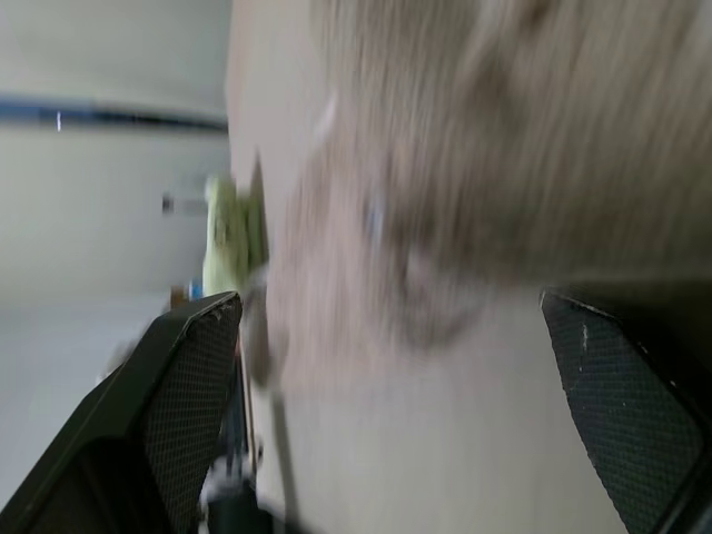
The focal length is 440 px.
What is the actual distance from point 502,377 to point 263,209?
321 millimetres

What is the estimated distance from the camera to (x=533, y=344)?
0.298 feet

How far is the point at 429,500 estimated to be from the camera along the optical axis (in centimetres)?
14.5

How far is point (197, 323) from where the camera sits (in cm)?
7.5

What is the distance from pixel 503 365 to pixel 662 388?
41 mm

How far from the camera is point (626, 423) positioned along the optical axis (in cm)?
7.0

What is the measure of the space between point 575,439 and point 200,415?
2.95 inches

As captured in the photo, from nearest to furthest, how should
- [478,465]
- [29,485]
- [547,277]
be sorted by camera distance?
1. [29,485]
2. [547,277]
3. [478,465]

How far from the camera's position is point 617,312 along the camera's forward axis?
0.073 meters

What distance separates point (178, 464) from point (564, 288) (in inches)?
2.80

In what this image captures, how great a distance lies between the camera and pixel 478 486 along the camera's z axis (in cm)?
11.9

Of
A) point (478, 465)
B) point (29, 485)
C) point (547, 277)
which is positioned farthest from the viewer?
point (478, 465)

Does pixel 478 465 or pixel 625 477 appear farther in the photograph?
pixel 478 465

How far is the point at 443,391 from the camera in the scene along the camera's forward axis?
0.413 ft

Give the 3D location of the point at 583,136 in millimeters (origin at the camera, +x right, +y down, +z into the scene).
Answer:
(35, -19, 66)

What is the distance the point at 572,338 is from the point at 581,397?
11 mm

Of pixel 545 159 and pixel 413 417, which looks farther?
pixel 413 417

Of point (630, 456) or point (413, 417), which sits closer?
point (630, 456)

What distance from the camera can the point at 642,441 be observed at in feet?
0.219

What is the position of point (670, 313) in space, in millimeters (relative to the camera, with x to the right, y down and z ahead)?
(51, 7, 71)

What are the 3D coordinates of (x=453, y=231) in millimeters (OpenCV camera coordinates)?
(20, -7, 88)

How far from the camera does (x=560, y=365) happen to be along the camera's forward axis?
0.282ft
